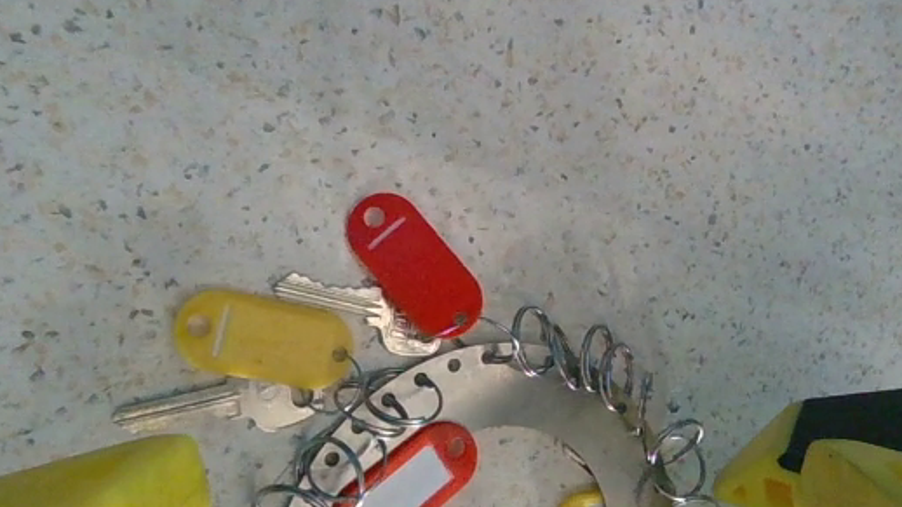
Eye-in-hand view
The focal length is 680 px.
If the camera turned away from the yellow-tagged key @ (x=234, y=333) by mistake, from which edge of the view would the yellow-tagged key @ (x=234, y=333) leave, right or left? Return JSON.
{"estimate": "left"}

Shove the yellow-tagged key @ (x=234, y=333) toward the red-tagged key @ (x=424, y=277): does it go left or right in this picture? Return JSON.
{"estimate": "right"}

